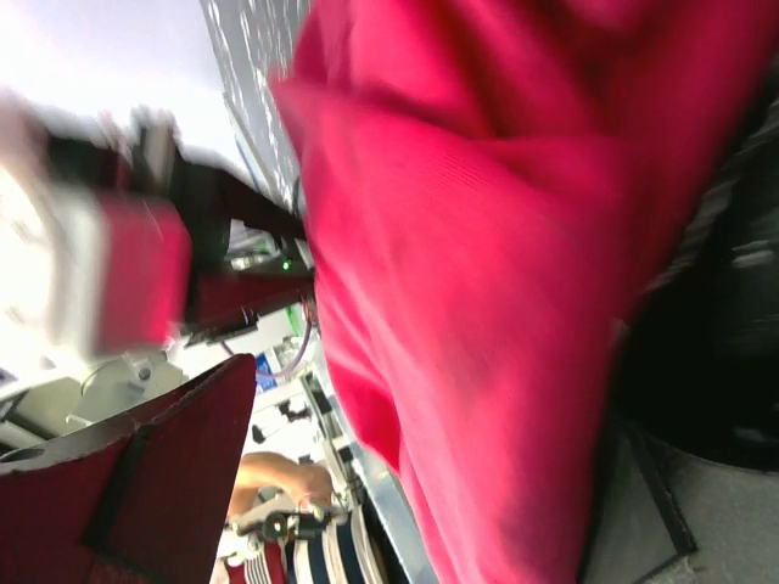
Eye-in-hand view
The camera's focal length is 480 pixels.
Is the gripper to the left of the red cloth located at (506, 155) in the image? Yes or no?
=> Yes.
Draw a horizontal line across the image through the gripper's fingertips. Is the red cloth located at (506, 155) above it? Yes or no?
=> Yes.
